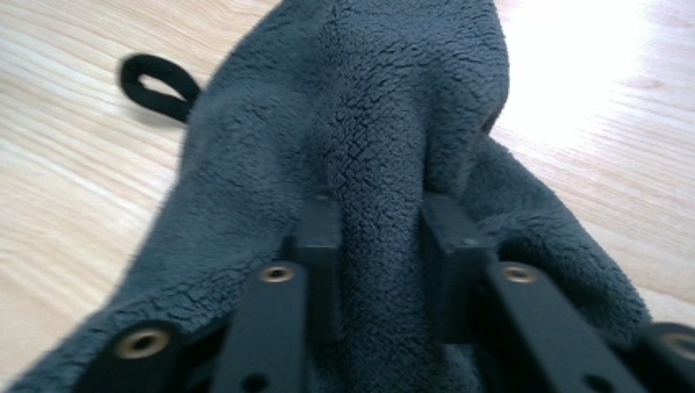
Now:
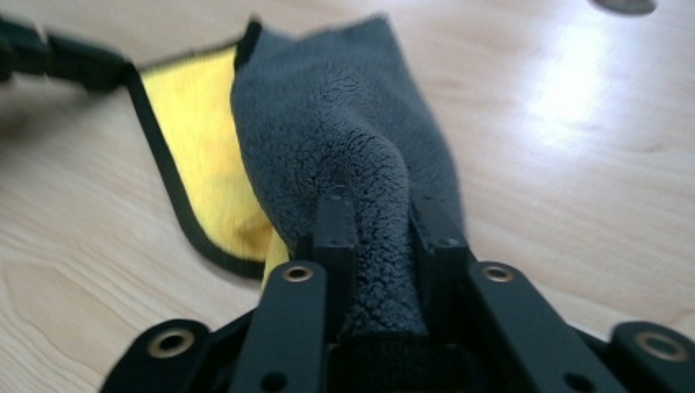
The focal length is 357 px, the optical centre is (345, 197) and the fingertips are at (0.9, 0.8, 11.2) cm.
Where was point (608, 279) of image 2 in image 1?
[690, 269]
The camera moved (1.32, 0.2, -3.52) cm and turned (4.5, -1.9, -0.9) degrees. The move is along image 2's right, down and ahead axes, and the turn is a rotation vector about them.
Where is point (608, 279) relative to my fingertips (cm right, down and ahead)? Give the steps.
Match in image 1: (690, 269)
Lens distortion: small
Without the rotation = (690, 269) rotated by (-4.5, 1.9, 0.9) degrees = (720, 308)
Disparity in x = 720 - 608 = 112 px
Pixels from centre = 720 - 345 = 375 px
Depth = (focal length * move right - pixels from centre * move ahead) / disparity = (357 * 1.32 - 375 * (-3.52)) / 112 = (471.24 - (-1320)) / 112 = 1791.24 / 112 = 16.0 cm
Right of the camera = (x - centre x) * depth / focal length = (608 - 345) * 16.0 / 357 = 11.8 cm
Down from the camera = (y - centre y) * depth / focal length = (279 - 197) * 16.0 / 357 = 3.7 cm
From the fingertips = (right, down, depth) - fingertips = (11.8, 3.7, 16.0) - (0.9, 0.8, 11.2) = (10.9, 2.9, 4.8) cm
Between the fingers? no
